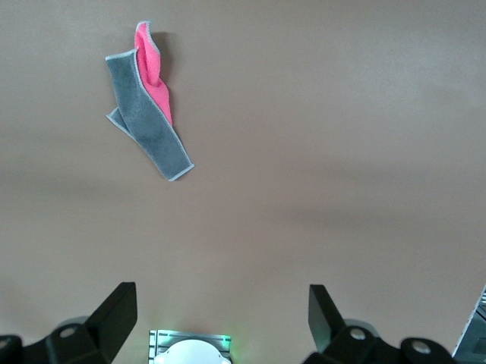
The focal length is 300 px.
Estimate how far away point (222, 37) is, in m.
0.507
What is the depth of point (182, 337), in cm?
70.5
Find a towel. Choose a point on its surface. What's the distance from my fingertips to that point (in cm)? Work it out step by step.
Where the fingertips would meet: pixel (225, 290), depth: about 16.4 cm
Towel: pixel (148, 121), depth: about 53.7 cm
Ahead = object depth - fingertip depth = 53.7 - 16.4 = 37.3 cm
Right of the fingertips: about -16.6 cm
Down from the fingertips: about -17.2 cm
Straight-line distance = sqrt(ahead^2 + right^2 + down^2) = sqrt(37.3^2 + (-16.6)^2 + (-17.2)^2) = 44.3 cm
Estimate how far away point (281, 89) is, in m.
0.535
